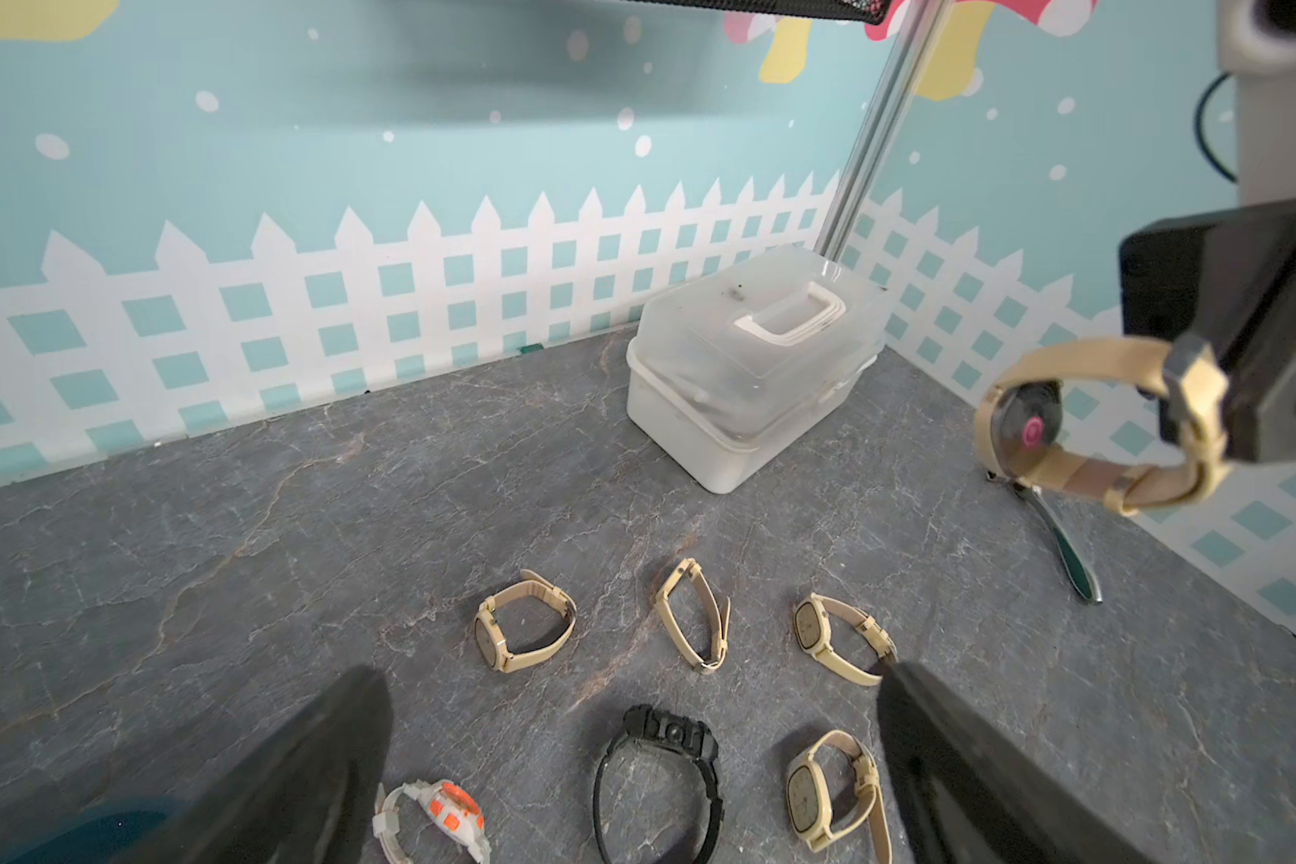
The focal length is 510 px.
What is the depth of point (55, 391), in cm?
39.2
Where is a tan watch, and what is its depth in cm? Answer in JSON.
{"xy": [530, 588], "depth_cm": 37.2}
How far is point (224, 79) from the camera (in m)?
0.35
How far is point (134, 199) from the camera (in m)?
0.36
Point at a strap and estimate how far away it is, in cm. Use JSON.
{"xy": [1170, 369], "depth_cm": 12.9}
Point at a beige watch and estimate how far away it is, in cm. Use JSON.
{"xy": [810, 620], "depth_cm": 38.0}
